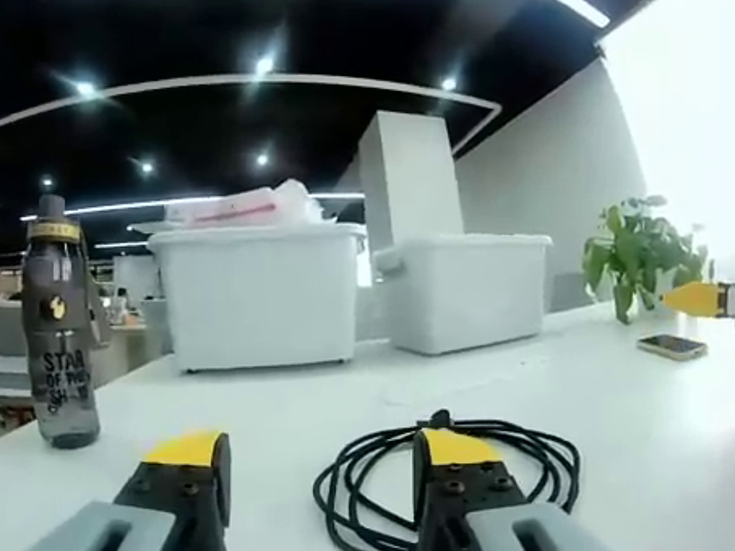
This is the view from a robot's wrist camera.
the spot at pixel [458, 145] observed depth:
4.1 m.
white worktop (x, y):
[279, 407]
which nearer the spot at pixel [244, 88] vs the spot at pixel [130, 247]:
The spot at pixel [244, 88].
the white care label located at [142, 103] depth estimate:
Not found.
